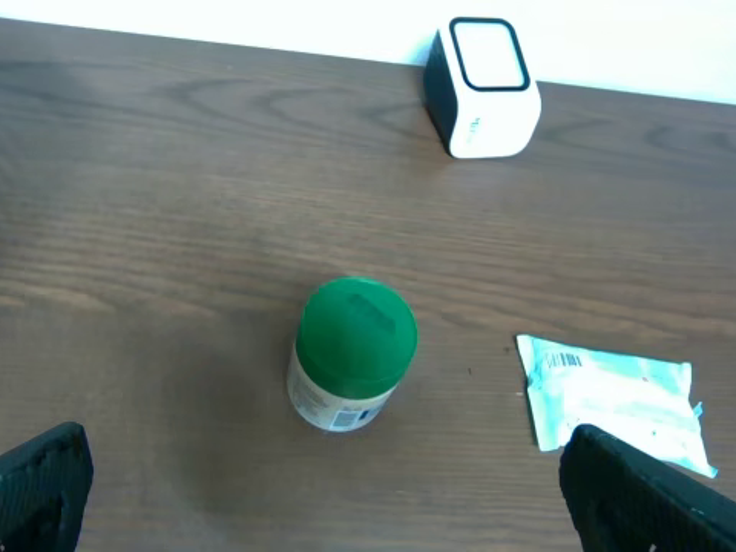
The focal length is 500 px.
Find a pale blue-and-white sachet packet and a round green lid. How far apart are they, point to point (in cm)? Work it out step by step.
Pale blue-and-white sachet packet: at (617, 391), depth ≈ 34.4 cm
Round green lid: at (358, 330), depth ≈ 27.0 cm
Gap across the image ≈ 19.3 cm
Depth gap = 34.4 - 27.0 = 7.4 cm
Distance = √(gap across the image² + depth gap²) = √(19.3² + 7.4²) = 20.7 cm
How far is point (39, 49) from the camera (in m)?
0.50
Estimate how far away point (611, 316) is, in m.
0.41
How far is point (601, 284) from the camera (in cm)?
42.9
